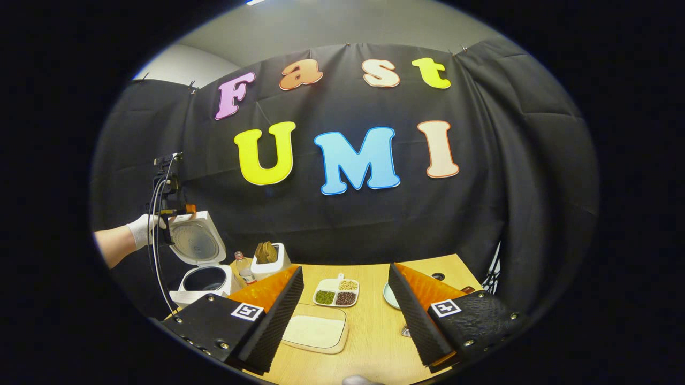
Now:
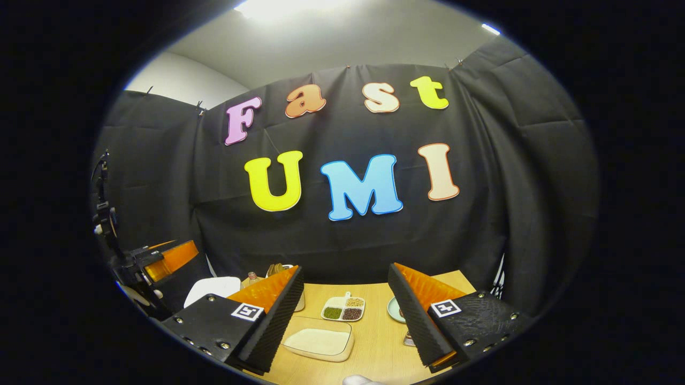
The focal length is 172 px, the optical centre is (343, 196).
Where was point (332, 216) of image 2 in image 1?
[324, 190]
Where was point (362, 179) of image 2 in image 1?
[357, 152]
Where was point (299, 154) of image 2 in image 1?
[292, 124]
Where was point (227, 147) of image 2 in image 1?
[217, 122]
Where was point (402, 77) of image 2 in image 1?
[403, 57]
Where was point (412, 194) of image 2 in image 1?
[410, 170]
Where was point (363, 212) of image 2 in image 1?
[358, 186]
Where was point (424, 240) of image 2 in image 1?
[421, 220]
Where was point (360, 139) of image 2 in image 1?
[358, 112]
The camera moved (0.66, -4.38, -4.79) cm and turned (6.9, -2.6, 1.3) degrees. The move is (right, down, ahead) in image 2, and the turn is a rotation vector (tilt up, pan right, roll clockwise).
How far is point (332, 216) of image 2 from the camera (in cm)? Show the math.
Same point in image 1: (324, 190)
Lens distortion: small
Without the rotation = (324, 190) rotated by (-6.9, 2.6, -1.3) degrees = (332, 211)
Shift in y = 211 - 216 = -5 px, too small to triangulate
Estimated depth ≈ 81.9 cm
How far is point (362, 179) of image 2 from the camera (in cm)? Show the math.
Same point in image 1: (357, 152)
Lens distortion: too large to triangulate
Estimated depth ≈ 80.1 cm
